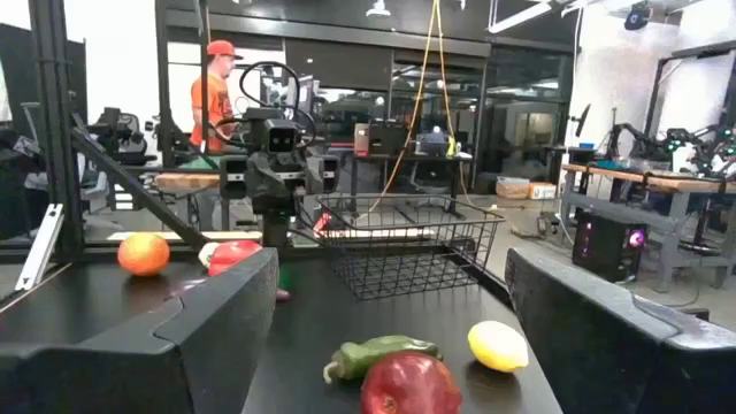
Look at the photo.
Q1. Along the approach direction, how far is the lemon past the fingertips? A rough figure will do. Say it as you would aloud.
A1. two hundred thirty-eight millimetres

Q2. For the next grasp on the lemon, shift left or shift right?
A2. right

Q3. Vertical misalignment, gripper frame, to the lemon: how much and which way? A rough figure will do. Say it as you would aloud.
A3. down by two hundred twenty-seven millimetres

